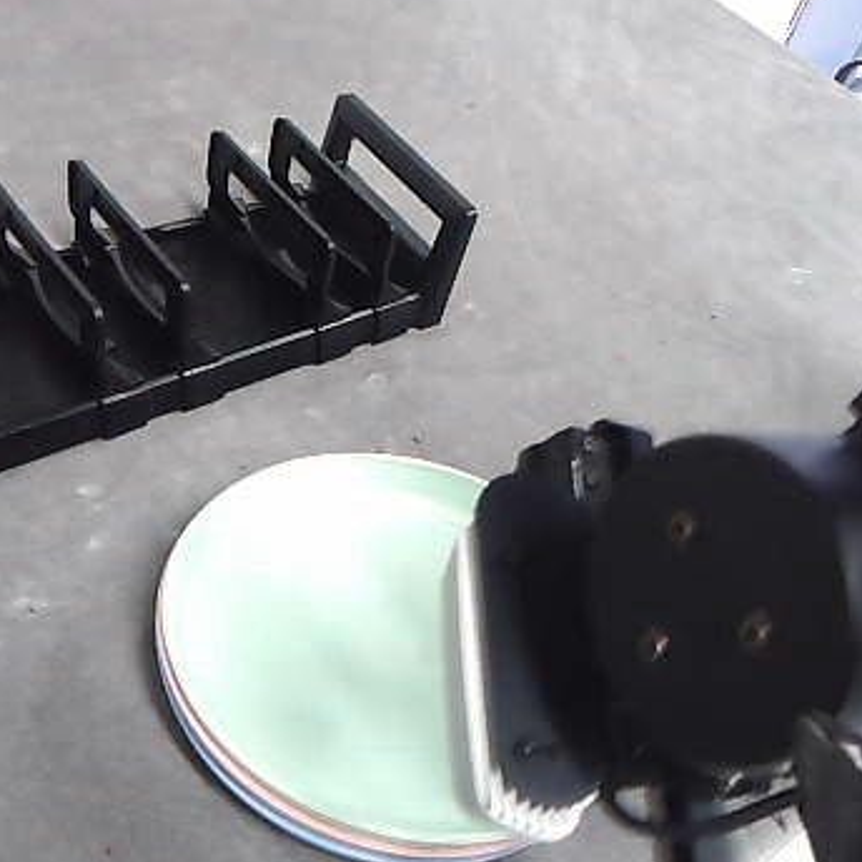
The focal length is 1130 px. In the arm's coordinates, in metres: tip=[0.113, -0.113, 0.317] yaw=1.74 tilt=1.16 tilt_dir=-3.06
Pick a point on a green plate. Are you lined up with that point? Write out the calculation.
Green plate: at (314, 632)
Where the gripper would land if it went straight down: below the image
Error right in the image ~ 0.029 m
Error up in the image ~ 0.239 m
Image right, in the arm's axes = (cos(yaw), sin(yaw)) = (cos(1.74), sin(1.74)) = (-0.168, 0.986)
Image up, in the arm's axes = (-sin(yaw), cos(yaw)) = (-0.986, -0.168)
Move = error right * image right + error up * image up = 0.029 * (-0.168, 0.986) + 0.239 * (-0.986, -0.168) = (-0.241, -0.012) m
Target = tip + move = (0.113, -0.113) + (-0.241, -0.012) = (-0.128, -0.125) m
Length of the move = sqrt((-0.241)**2 + (-0.012)**2) = 0.241 m
Lined up (within 0.02 m)? 0.241 >= 0.02, so no
